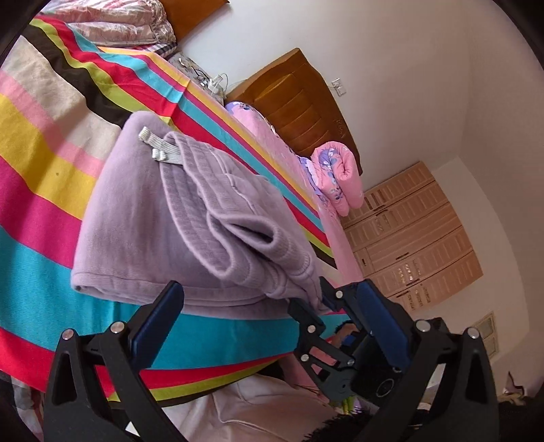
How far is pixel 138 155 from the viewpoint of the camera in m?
0.163

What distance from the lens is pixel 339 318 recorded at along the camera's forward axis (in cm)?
55.1

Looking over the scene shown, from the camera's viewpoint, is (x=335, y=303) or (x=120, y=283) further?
(x=335, y=303)

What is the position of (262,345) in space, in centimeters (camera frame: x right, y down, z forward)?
(-1.1, 16.6, 25.1)

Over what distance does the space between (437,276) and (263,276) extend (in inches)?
119.15

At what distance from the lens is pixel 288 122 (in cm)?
158.1

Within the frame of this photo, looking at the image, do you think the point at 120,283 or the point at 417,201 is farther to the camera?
the point at 417,201

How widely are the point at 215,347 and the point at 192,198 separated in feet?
0.511

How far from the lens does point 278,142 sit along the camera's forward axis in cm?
145.4

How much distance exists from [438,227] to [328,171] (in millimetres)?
1987

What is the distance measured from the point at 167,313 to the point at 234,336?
0.517 feet

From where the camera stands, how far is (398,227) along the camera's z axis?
2576mm

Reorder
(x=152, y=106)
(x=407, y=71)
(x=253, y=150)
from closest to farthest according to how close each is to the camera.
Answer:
1. (x=152, y=106)
2. (x=253, y=150)
3. (x=407, y=71)

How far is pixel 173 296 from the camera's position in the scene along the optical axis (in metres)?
0.097

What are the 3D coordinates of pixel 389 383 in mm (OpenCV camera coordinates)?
(86, 117, 100)

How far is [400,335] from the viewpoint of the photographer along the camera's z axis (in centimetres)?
6.4

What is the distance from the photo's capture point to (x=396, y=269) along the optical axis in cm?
244.2

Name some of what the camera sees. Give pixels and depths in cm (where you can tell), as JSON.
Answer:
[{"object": "folded lilac fleece pants", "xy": [163, 217], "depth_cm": 16.9}, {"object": "multicolour striped blanket", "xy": [44, 163]}, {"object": "grey drawstring", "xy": [159, 149], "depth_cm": 18.1}]
